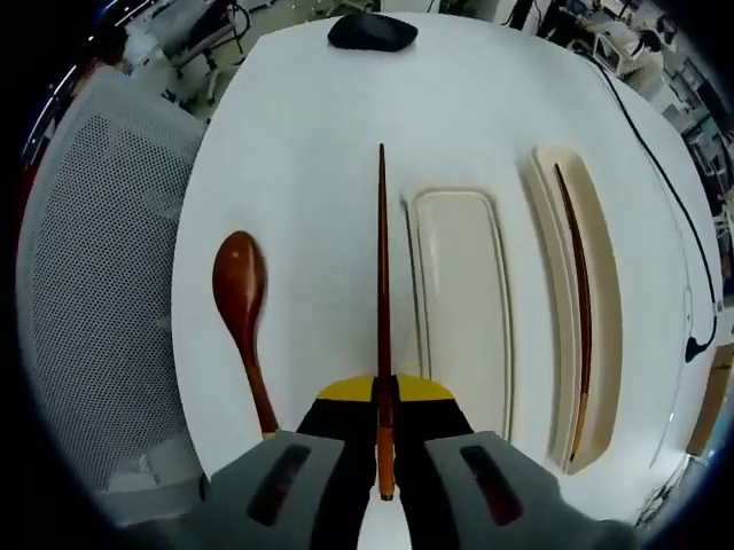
How far would I have to move to get from the spot at (383,237) to the spot at (273,335) in a straight line, in cm? Roughly is fine. Answer: 9 centimeters
Would you say the spot at (265,94) or the spot at (383,237) is farther from the camera? Answer: the spot at (265,94)
If I'm looking through this camera, how far away is the spot at (219,122), in cm? Roughly is fine. Answer: 17 centimeters
Along the viewing direction, how far away is the spot at (523,171), in cm? Roughly is fine. Answer: 14 centimeters
